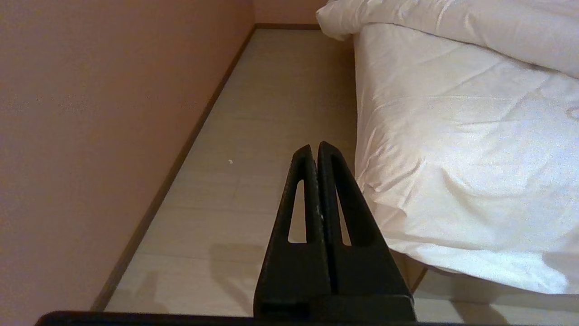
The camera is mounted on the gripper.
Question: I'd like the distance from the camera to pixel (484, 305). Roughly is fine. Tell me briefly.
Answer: Pixel (484, 305) sits 82 centimeters from the camera.

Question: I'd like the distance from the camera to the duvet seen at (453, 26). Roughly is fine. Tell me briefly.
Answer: The duvet seen at (453, 26) sits 72 centimeters from the camera.

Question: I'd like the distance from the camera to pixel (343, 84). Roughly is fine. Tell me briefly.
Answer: Pixel (343, 84) sits 172 centimeters from the camera.

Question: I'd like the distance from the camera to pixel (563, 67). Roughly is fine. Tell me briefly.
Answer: Pixel (563, 67) sits 59 centimeters from the camera.

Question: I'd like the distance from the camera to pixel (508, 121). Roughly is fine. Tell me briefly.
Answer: Pixel (508, 121) sits 50 centimeters from the camera.

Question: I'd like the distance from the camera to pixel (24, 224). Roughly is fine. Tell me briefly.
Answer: Pixel (24, 224) sits 60 centimeters from the camera.

